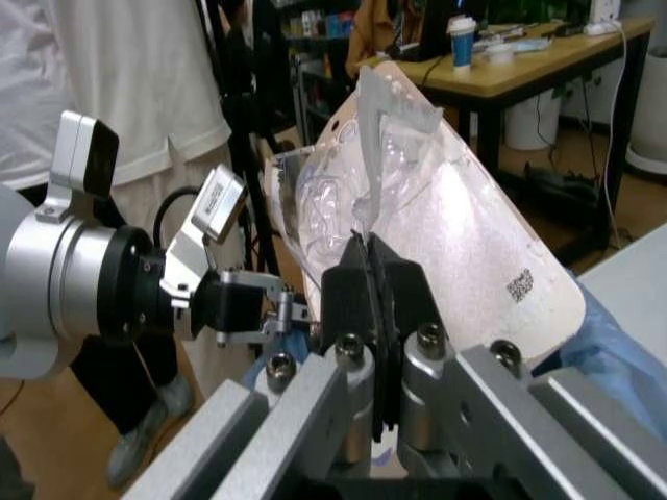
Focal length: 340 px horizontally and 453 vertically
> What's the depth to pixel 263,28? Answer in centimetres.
211.5cm
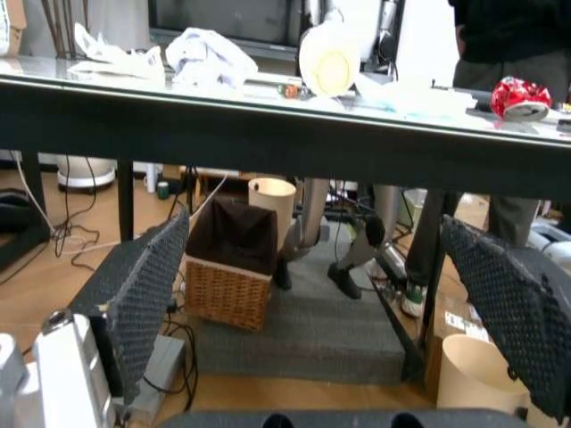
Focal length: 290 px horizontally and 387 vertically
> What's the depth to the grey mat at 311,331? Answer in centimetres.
108.9cm
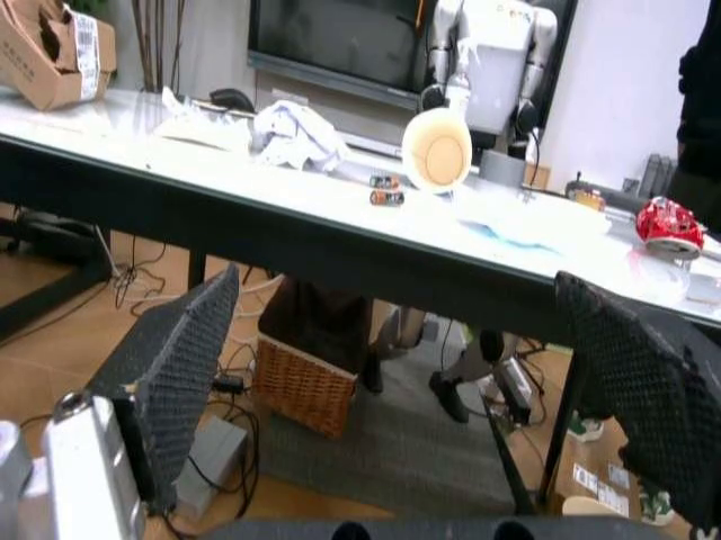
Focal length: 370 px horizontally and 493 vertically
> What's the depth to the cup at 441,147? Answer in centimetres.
48.4cm
